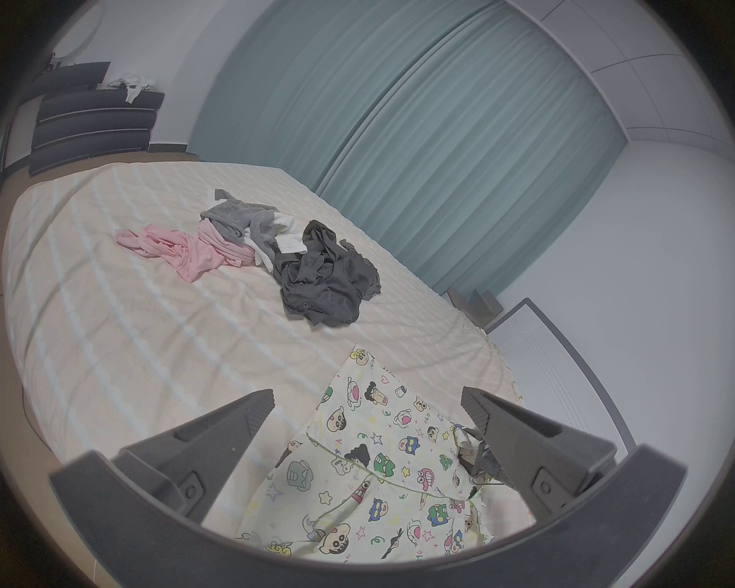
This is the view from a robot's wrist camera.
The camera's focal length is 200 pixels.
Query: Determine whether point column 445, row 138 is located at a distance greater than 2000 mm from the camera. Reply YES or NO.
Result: NO
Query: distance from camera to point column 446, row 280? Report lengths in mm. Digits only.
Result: 1661
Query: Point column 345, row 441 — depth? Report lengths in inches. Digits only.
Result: 11.4
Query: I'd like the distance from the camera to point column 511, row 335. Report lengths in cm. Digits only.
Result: 117.1
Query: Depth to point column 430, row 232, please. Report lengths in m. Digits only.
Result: 1.449
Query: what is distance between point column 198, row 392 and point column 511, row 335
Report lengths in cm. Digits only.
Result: 157.8
